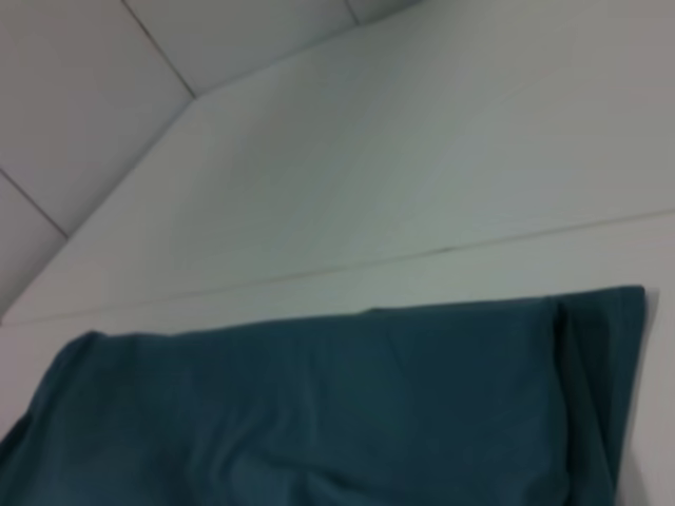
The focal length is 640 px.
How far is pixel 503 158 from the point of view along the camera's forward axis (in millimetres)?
531

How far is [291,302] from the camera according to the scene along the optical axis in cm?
53.8

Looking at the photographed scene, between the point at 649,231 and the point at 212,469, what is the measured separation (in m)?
0.31

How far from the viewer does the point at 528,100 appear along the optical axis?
22.80 inches

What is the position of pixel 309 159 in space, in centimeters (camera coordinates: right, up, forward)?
(-4.0, 11.2, 74.3)

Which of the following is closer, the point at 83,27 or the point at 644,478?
the point at 644,478

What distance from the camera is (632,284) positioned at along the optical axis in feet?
1.19

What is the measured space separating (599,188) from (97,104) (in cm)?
89.0

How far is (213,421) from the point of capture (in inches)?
18.23

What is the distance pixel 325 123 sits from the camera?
31.55 inches

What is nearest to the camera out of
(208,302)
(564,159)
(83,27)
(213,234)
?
(564,159)

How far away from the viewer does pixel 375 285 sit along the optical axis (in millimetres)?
493

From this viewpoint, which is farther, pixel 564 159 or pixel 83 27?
pixel 83 27

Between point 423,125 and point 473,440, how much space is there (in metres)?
0.39

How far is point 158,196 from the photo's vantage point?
93.5cm

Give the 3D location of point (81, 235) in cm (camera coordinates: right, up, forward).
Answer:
(-40.5, 3.1, 99.5)

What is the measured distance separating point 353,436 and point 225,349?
180mm

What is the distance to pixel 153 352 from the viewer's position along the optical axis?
592 millimetres

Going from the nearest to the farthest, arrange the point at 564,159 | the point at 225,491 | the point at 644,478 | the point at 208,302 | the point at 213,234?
the point at 644,478 < the point at 225,491 < the point at 564,159 < the point at 208,302 < the point at 213,234

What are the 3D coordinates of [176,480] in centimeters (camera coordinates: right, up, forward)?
(-11.3, -15.2, 43.5)

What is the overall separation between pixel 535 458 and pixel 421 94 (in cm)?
48.8

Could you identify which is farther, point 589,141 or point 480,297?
point 589,141

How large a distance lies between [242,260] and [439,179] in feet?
0.71
